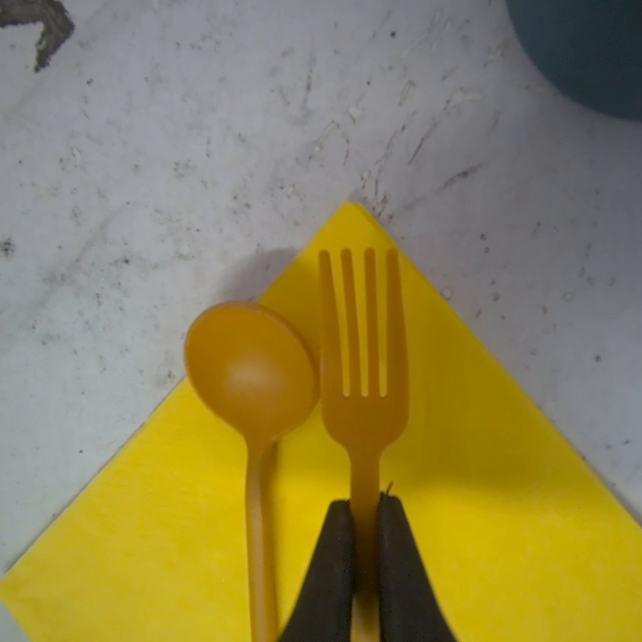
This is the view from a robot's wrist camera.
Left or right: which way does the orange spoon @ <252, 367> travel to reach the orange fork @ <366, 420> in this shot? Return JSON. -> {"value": "right"}
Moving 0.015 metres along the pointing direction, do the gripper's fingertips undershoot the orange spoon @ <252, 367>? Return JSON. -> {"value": true}
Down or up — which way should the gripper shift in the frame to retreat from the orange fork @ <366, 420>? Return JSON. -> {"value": "down"}
